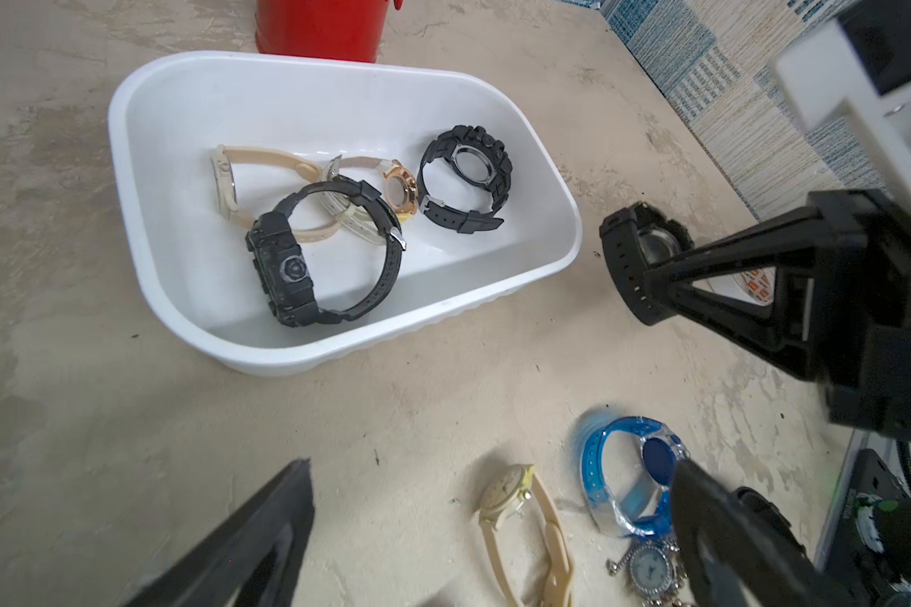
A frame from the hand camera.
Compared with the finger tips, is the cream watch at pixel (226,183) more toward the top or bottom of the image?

Top.

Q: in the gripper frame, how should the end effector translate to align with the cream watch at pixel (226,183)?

Left by 0.147 meters / up by 0.032 meters.

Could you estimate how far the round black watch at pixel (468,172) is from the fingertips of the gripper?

About 0.258 meters.

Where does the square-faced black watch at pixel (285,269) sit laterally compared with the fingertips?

Left by 0.096 meters.

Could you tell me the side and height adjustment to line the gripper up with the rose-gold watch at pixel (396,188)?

Left by 0.073 meters / up by 0.009 meters.

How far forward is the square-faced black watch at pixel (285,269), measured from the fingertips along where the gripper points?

About 0.091 meters.

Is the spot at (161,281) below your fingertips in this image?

No.

